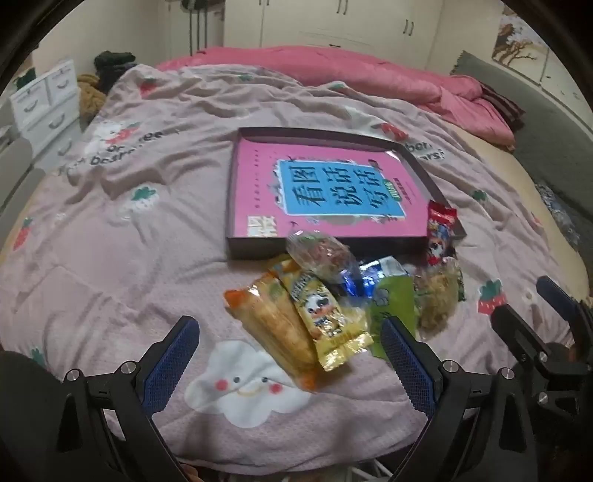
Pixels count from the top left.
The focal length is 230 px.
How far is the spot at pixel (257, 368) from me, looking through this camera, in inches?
Estimated at 6.4 inches.
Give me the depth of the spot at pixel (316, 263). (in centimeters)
Its depth is about 16.7 centimeters.
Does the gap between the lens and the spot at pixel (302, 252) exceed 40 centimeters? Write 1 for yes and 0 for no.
0
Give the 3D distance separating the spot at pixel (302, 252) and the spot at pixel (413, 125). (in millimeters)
Approximately 568 millimeters.
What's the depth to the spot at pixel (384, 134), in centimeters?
That's 40.9 centimeters.
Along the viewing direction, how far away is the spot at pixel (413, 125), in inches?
Around 18.9 inches.
